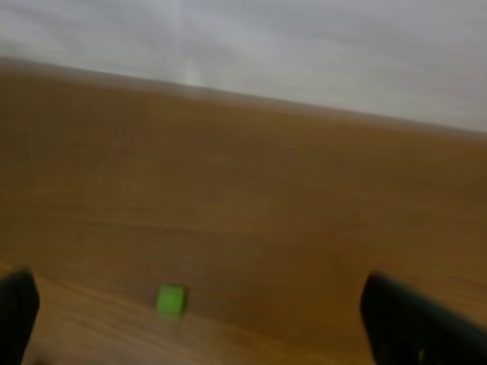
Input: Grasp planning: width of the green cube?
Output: 1.2 in
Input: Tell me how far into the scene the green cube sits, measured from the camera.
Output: 14.7 in
